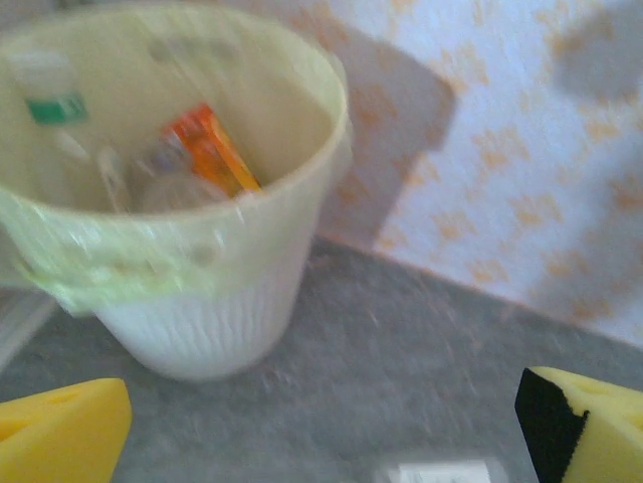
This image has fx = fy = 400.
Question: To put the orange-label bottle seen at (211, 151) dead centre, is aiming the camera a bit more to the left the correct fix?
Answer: yes

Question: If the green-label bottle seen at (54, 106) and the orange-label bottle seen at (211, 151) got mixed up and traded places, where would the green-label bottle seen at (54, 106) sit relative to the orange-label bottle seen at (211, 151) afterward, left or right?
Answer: right

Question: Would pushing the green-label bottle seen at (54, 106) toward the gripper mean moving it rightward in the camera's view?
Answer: yes

